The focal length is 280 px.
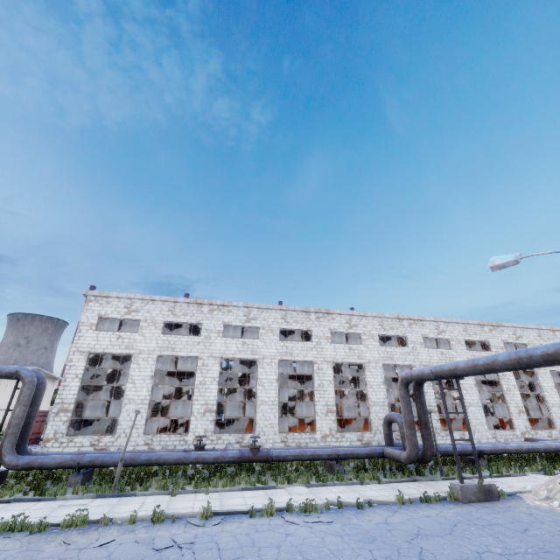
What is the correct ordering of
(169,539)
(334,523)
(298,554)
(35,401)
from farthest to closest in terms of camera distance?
(35,401) > (334,523) > (169,539) > (298,554)

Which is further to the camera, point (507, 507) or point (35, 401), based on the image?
point (35, 401)

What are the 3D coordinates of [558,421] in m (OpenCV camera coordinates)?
(25.15, 12.75, 25.27)

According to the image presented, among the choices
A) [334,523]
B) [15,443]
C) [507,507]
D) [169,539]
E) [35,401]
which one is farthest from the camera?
[35,401]

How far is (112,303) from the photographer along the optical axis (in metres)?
21.1

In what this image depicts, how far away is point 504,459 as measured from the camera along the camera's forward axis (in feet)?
67.4

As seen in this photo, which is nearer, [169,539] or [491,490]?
[169,539]

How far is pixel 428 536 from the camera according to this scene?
27.1 ft

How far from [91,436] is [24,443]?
12.6 ft

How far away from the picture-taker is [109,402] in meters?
28.2

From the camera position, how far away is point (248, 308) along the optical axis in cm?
2327

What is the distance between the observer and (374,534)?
8.43m

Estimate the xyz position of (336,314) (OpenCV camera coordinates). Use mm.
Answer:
(4995, 3059, 24781)

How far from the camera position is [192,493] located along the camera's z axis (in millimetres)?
12336

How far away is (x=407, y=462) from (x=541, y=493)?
5288 mm

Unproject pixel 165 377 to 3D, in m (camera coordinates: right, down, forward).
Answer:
(-14.43, 12.33, 35.38)

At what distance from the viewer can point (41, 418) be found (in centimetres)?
2841

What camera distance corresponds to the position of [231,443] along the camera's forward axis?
19094mm

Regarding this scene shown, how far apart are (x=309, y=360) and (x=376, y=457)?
7973mm

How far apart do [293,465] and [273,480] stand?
13.0ft

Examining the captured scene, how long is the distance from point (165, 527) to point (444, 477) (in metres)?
14.0

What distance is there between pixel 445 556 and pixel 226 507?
7313 millimetres

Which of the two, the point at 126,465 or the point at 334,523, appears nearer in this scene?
the point at 334,523
